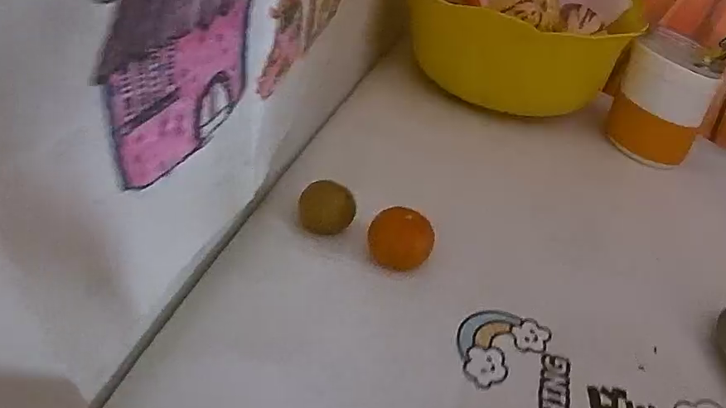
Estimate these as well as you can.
Q1. Would a gripper nudging the yellow bowl at (511, 50) straight to the image's closest side edge push it right or left?
A1. right

Q2. One statement says the orange-and-white cup is right of the image centre; another says it is left. Which should be rejected, the first or the second?
A2. the second

Q3. To drag the yellow bowl at (511, 50) toward the centre of the photo, which way should it be pulled, right or left?
A3. left

Q4. After mirroring the image top-to-bottom, is the orange-and-white cup on the left or right side?
A4. right

Q5. If the camera faces along -z, as in OpenGL, which would have the smaller z coordinate, the orange-and-white cup or the small orange fruit at (401, 238)?
A5. the orange-and-white cup

Q6. Imagine walking toward the camera from a point far beyond both objects along its line of sight. Which would you reach second, the small orange fruit at (401, 238) or the orange-and-white cup?
A6. the small orange fruit

